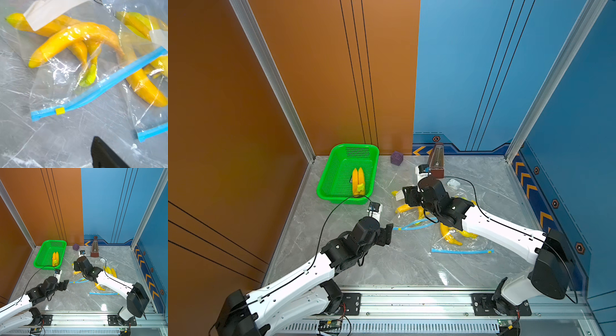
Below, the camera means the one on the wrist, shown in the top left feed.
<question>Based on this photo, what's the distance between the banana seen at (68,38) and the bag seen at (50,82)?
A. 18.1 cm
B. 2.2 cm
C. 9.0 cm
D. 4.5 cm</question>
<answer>C</answer>
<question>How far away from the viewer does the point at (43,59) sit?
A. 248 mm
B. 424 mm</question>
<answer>A</answer>
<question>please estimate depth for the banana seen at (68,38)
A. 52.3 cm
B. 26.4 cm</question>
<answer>B</answer>
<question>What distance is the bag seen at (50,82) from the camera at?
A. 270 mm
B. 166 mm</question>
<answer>A</answer>
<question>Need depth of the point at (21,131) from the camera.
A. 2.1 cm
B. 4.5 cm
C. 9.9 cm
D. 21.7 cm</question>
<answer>D</answer>
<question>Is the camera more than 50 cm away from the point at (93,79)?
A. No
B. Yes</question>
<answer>A</answer>
